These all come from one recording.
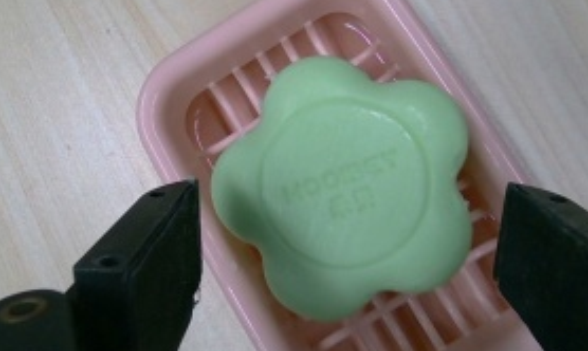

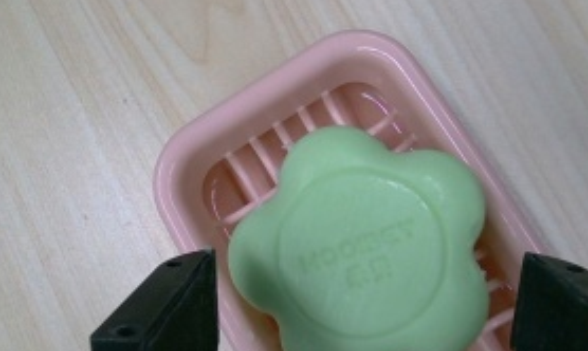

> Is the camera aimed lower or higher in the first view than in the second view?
lower
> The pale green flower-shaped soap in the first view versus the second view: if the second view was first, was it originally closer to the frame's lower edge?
yes
